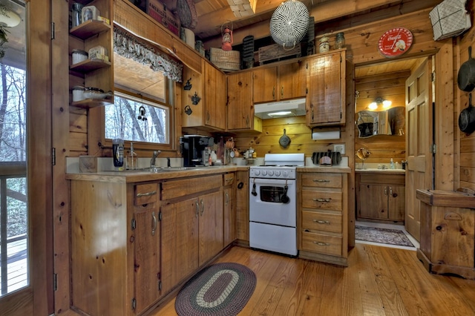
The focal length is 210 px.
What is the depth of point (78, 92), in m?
1.465
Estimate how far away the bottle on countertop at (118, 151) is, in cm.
164.3
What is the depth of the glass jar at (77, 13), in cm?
146.9
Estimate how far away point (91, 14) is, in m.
1.406
